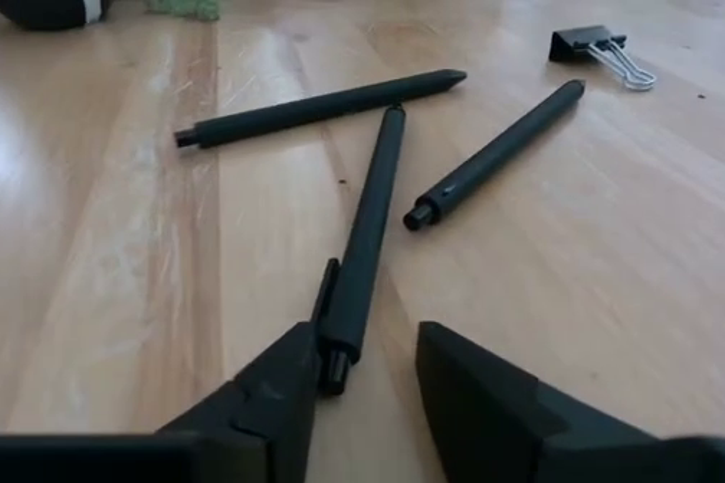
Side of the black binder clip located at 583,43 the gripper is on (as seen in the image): left
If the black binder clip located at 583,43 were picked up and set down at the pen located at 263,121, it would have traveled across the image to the left.
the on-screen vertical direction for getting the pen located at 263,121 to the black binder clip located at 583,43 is up
